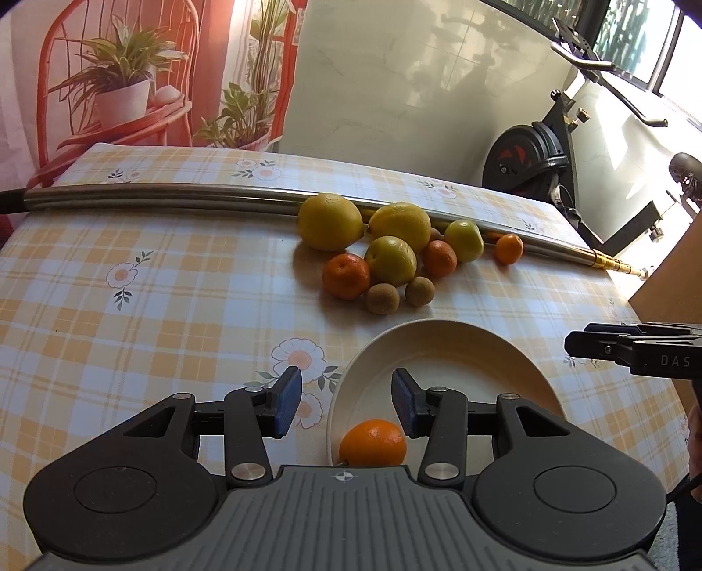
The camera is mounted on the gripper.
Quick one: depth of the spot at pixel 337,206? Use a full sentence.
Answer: The z-distance from the camera to the spot at pixel 337,206 is 0.285 metres.
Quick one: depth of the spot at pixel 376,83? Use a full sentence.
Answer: The z-distance from the camera to the spot at pixel 376,83 is 1.151 metres.
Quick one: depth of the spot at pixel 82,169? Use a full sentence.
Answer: The z-distance from the camera to the spot at pixel 82,169 is 0.333 metres.
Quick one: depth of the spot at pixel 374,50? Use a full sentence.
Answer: The z-distance from the camera to the spot at pixel 374,50 is 1.039 metres.
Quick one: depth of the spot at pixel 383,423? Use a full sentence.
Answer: The z-distance from the camera to the spot at pixel 383,423 is 0.180 metres.
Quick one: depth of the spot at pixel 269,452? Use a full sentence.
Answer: The z-distance from the camera to the spot at pixel 269,452 is 0.184 metres.
